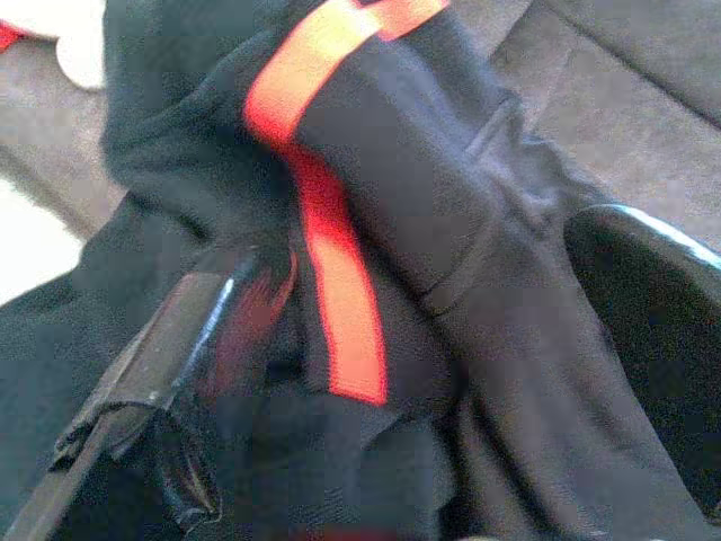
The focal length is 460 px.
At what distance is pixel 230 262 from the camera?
0.077 metres

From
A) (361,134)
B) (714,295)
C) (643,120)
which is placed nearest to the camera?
(714,295)

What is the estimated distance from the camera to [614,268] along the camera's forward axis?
0.089 metres

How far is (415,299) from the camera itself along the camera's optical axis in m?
0.113

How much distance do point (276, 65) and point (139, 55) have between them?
0.040m

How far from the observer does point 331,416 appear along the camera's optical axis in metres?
0.099

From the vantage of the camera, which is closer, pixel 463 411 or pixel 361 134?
pixel 361 134

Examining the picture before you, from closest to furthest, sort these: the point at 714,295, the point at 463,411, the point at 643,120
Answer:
the point at 714,295 < the point at 463,411 < the point at 643,120

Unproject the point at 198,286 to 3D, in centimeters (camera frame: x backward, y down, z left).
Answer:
(-7.1, 0.3, 2.5)

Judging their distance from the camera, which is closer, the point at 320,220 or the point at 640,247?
the point at 640,247

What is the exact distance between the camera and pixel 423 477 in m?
0.103

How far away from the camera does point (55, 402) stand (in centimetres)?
9.4

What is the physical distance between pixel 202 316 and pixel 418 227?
56 millimetres

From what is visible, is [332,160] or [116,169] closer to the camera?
[332,160]

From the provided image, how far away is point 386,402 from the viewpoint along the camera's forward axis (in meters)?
0.104

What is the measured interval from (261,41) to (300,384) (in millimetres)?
73

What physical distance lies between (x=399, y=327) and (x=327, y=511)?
1.64 inches

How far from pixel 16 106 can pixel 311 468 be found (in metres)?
0.777

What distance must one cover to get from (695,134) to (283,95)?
35.79 inches

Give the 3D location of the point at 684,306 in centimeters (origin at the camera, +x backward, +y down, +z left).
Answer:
(-7.2, 0.6, -5.2)

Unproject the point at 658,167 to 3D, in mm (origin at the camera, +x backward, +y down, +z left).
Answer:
(-779, -177, -517)

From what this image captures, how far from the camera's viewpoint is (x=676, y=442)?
0.247ft

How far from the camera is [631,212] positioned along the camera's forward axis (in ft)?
0.291
